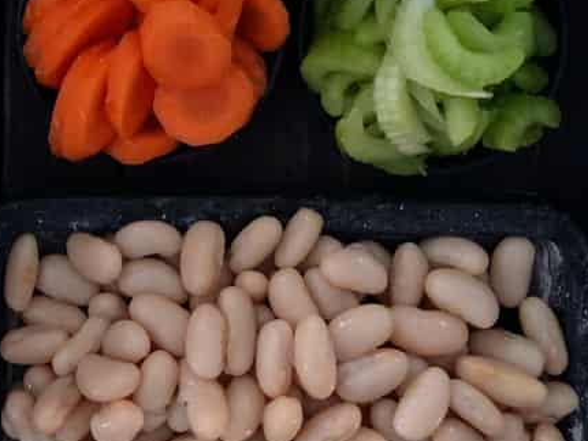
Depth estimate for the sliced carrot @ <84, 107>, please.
58.0 centimeters

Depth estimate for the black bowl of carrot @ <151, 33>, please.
57.6 centimeters

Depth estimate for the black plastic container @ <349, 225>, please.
59.2 centimeters

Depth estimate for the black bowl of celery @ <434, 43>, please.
57.4 centimeters

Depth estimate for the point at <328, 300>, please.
58.2 centimeters

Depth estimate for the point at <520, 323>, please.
59.5 centimeters

